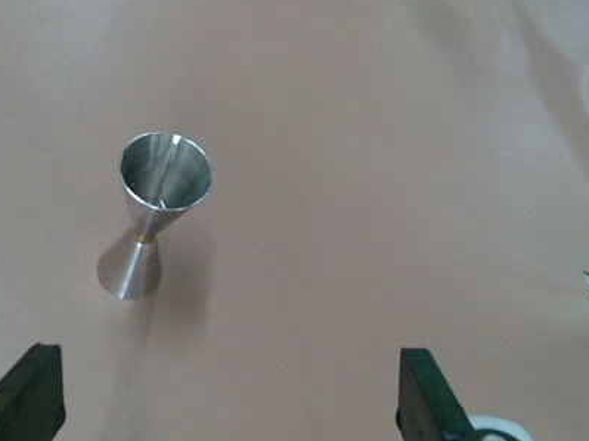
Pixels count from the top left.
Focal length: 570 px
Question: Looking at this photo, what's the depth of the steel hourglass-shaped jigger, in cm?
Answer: 29.7 centimeters

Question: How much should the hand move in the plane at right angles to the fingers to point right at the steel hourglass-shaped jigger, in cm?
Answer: Left by 4.7 centimeters and up by 0.7 centimeters

